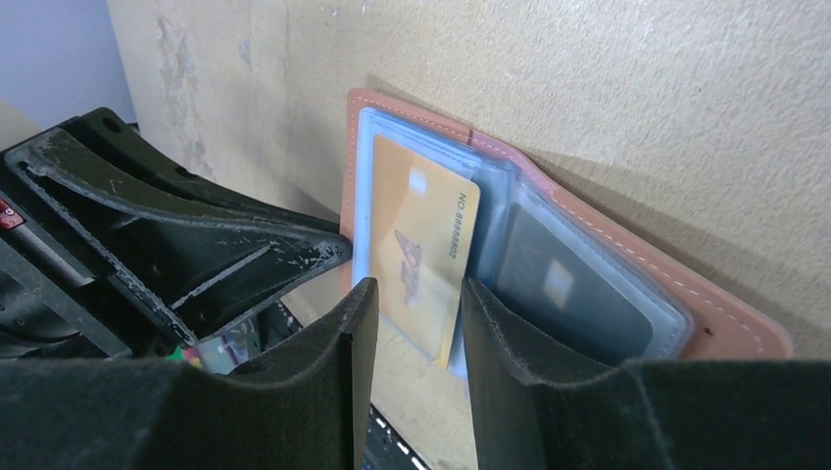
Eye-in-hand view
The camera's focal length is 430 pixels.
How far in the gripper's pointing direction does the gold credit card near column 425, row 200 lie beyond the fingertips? Estimated 2.4 centimeters.
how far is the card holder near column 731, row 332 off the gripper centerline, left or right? I'd say 7.1 centimeters right.
